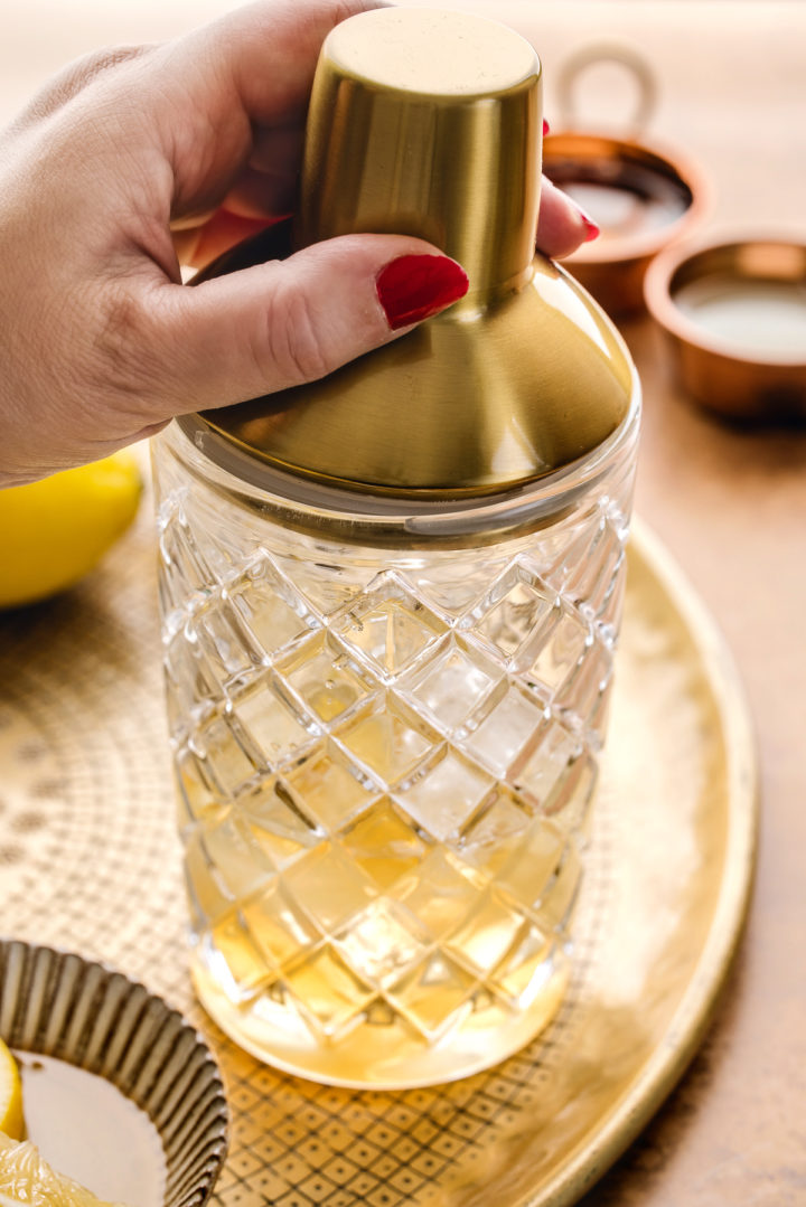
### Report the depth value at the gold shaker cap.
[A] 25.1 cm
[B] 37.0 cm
[B] 37.0 cm

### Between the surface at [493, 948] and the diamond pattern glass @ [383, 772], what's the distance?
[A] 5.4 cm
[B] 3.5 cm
[A] 5.4 cm

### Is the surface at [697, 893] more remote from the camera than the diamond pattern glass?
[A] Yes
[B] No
[A] Yes

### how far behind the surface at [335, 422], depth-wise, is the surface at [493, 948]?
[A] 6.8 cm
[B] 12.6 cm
[A] 6.8 cm

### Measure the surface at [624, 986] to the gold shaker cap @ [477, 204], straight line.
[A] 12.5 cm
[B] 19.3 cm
[B] 19.3 cm

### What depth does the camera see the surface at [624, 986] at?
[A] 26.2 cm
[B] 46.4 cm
[B] 46.4 cm

